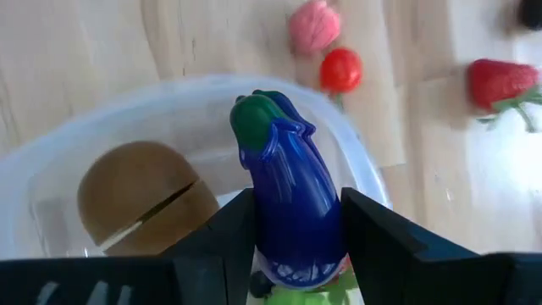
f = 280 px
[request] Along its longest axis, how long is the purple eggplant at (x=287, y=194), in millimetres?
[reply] around 71 millimetres
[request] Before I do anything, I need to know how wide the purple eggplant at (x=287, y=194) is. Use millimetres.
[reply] Looks like 26 millimetres.
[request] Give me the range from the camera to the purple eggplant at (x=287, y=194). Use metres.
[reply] That's 0.088 metres.
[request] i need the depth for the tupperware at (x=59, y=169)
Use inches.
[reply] 5.9 inches or so.
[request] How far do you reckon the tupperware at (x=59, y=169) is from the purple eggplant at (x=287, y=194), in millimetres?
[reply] roughly 138 millimetres
